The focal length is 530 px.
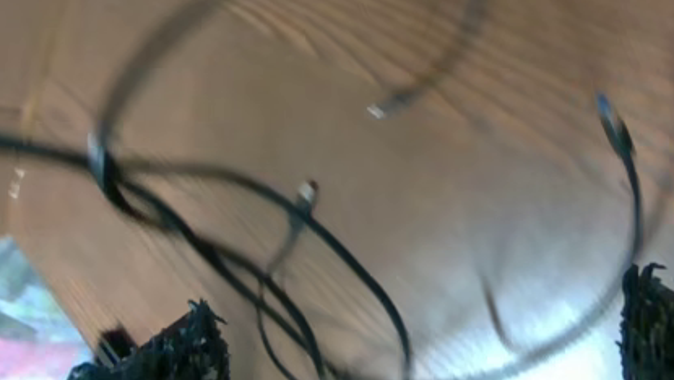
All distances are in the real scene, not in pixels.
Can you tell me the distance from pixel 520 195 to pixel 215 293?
1.090ft

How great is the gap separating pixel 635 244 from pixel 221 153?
0.39 metres

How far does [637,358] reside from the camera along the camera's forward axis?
0.09 meters

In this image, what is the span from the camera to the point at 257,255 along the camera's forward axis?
1.658 feet

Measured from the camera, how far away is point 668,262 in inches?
10.95

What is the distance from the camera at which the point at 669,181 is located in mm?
276

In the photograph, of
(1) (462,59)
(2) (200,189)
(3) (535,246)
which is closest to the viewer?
(3) (535,246)

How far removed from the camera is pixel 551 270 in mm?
323

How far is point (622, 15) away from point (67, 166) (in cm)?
71.6

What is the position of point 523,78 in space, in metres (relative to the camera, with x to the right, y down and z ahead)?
(0.124, -0.074, 0.333)

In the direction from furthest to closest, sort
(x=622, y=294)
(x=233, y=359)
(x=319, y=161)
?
(x=233, y=359), (x=319, y=161), (x=622, y=294)

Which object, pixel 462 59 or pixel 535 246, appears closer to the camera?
pixel 535 246

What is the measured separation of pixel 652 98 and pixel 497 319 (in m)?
0.17

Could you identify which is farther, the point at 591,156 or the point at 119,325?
the point at 119,325

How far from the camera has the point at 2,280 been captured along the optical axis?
3.132ft

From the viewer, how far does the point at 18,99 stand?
2.705 ft

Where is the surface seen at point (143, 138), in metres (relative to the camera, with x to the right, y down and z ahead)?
(-0.220, -0.060, 0.638)

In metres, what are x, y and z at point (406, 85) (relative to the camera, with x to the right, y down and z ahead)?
(0.054, -0.080, 0.395)

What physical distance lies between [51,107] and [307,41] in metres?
0.51

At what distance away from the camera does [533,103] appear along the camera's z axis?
32.9 cm

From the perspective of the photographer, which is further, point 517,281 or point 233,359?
point 233,359

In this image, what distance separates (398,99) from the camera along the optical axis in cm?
40.0

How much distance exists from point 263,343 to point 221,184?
15.8 centimetres
